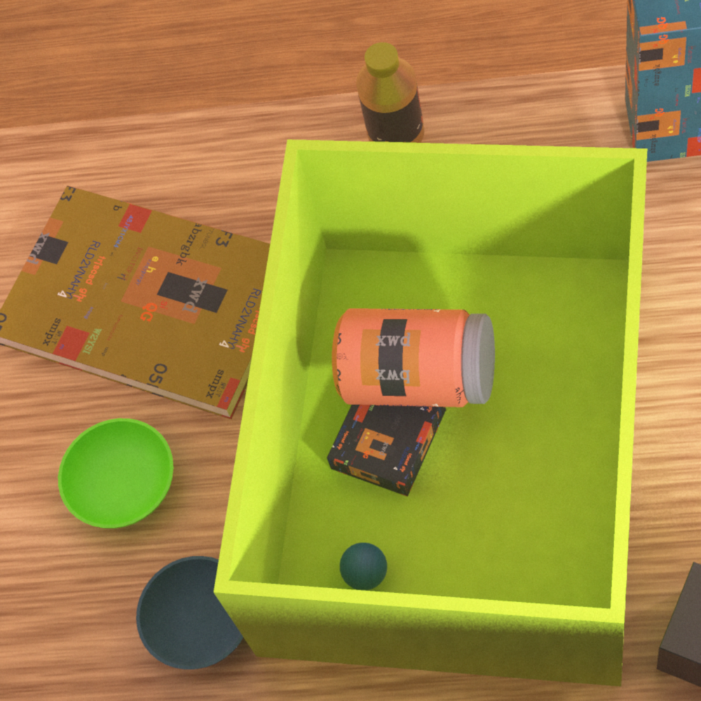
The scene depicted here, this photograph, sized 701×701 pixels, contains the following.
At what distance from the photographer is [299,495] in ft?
4.644

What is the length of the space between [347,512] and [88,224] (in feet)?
1.267

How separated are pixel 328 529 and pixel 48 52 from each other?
60.62 inches

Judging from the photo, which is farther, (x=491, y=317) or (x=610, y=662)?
(x=491, y=317)

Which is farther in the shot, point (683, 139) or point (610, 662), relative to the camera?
point (683, 139)

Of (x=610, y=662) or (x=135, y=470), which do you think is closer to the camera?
(x=610, y=662)

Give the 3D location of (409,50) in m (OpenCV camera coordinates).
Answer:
(0.094, -0.480, 2.610)

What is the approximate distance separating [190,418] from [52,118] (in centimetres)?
130.3

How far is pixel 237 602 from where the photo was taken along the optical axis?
4.018 feet

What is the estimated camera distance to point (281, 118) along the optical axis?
63.00 inches

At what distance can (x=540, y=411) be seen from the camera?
1420mm

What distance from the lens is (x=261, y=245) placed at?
151.3cm

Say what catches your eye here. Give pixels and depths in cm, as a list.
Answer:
- bowl (116, 473): 144.8 cm
- bottle (389, 97): 148.3 cm

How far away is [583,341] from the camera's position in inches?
56.88

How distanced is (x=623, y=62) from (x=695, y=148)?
1.077m

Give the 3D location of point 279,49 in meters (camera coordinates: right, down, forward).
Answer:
(-0.115, -0.488, 2.646)

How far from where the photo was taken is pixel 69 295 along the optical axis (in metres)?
1.517

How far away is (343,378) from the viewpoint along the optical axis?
4.430ft
